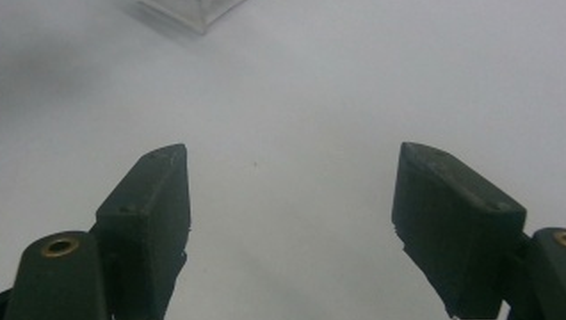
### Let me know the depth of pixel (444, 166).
9 cm or so.

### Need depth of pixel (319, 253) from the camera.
Roughly 18 cm.

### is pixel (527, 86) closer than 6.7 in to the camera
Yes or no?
no

